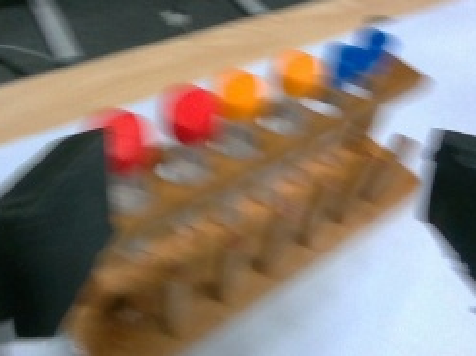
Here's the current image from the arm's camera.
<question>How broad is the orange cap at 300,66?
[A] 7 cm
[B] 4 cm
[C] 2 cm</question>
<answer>[C] 2 cm</answer>
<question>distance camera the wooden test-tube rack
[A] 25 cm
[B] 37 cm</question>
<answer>[A] 25 cm</answer>
